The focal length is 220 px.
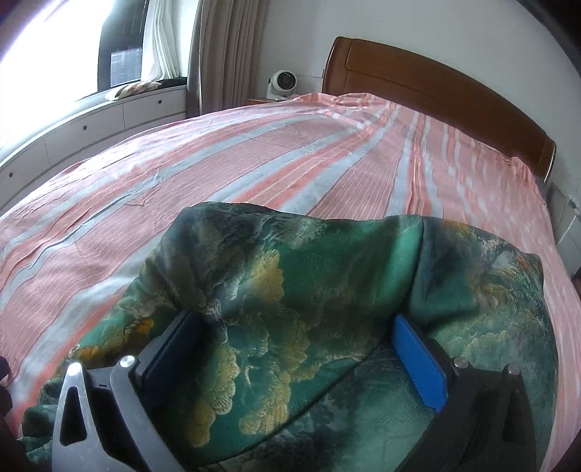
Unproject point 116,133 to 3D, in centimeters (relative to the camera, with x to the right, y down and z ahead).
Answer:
(-157.5, -103.7, 133.8)

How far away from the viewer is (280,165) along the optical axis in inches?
10.98

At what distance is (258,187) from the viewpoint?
0.226 meters

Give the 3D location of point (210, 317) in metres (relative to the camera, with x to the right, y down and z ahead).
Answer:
(-0.041, 0.035, 0.104)

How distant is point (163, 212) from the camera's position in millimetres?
175

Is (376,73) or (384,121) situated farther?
(376,73)

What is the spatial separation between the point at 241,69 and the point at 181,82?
0.746m

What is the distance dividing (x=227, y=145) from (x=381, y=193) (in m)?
0.236

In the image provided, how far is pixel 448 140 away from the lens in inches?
37.58

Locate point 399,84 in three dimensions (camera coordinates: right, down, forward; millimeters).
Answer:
(831, -1264, 1235)

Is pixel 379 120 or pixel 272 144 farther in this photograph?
pixel 379 120

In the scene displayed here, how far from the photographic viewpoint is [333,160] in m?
0.337

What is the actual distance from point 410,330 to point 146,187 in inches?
10.54

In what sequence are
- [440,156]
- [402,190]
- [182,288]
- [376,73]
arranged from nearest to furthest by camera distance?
[182,288] → [402,190] → [440,156] → [376,73]

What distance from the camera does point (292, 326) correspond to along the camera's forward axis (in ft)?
0.336

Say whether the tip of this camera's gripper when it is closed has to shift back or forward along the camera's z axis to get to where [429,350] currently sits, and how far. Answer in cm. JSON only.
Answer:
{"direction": "back", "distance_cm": 5.6}

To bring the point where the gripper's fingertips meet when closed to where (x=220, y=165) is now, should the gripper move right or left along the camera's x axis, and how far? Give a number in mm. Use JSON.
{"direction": "left", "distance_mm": 88}

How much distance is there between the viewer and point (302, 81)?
1.788 m

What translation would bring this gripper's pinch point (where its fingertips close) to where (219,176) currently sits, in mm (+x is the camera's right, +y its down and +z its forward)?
(-81, -117, 102)

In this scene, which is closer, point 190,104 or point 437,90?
point 437,90

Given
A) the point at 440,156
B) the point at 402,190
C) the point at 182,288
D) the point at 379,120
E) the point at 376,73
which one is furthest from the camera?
the point at 376,73

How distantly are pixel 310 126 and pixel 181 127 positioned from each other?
1.002 ft

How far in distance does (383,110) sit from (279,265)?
139.3 centimetres

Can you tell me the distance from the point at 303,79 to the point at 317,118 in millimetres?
1741

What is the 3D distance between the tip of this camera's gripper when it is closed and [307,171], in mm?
206

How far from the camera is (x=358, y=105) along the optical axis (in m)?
1.132

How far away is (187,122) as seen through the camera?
401mm
